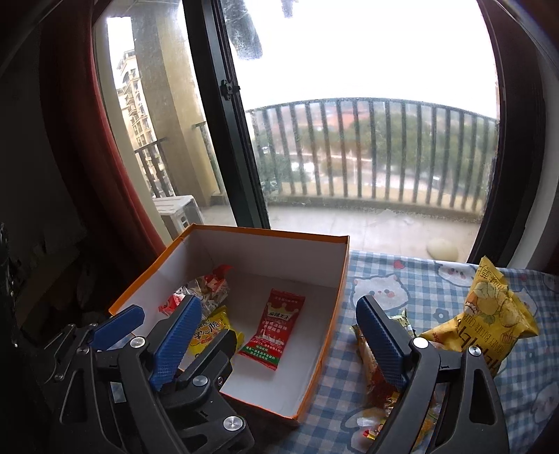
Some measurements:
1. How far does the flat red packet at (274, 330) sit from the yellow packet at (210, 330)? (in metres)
0.097 m
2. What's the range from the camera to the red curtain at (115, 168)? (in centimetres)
55.3 cm
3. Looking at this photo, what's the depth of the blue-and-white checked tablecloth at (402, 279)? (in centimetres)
33.4 cm
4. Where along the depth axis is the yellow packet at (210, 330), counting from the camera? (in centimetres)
28.9 cm
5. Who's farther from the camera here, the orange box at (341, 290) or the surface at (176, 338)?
the orange box at (341, 290)
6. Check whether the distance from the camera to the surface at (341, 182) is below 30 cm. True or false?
false
